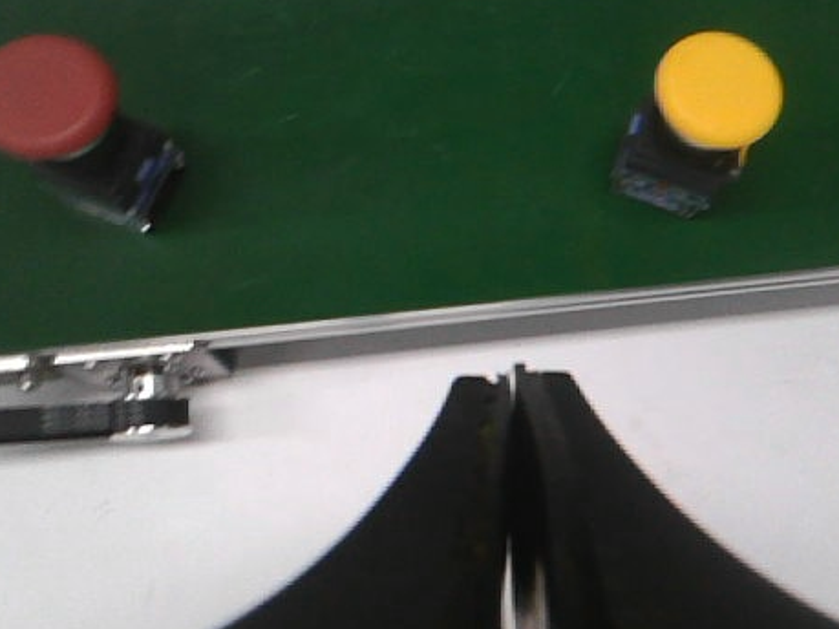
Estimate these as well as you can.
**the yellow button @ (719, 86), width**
Probably around 4 cm.

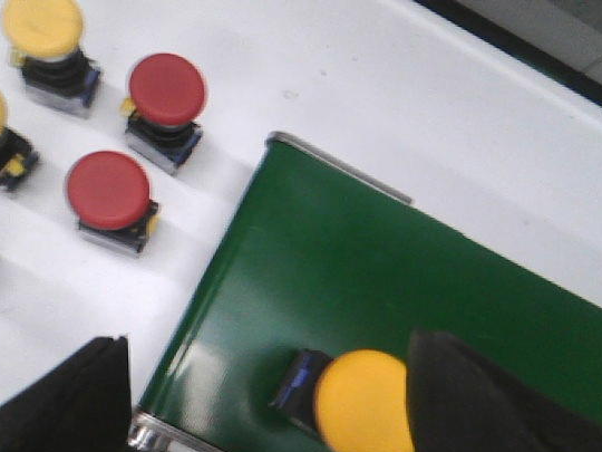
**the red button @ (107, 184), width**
Probably around 4 cm.

